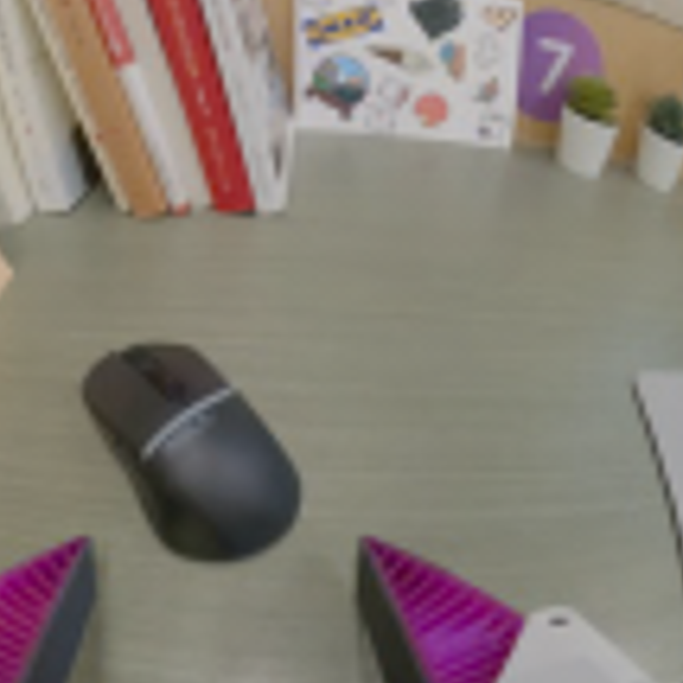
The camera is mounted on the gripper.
Query: Less than 10cm between the lens and the spot at (175, 462)? True or false?
Result: false
Query: Quick one: depth of the spot at (526, 220)? Tell me briefly.
Result: Somewhere near 39.9cm.
Query: Quick one: depth of the spot at (15, 335)? Tell me briefly.
Result: Around 26.5cm.
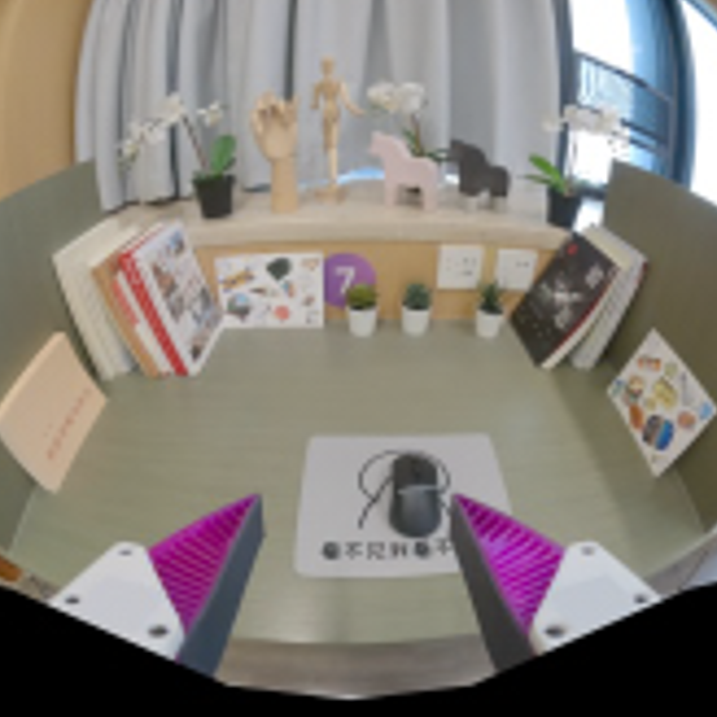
Query: Less than 30cm between the lens and the spot at (295, 465)? True or false?
Result: false
Query: Quick one: depth of the spot at (303, 63)? Tell me briefly.
Result: Somewhere near 72.5cm.
Query: Quick one: depth of the spot at (102, 190)? Tell me briefly.
Result: Around 79.8cm.
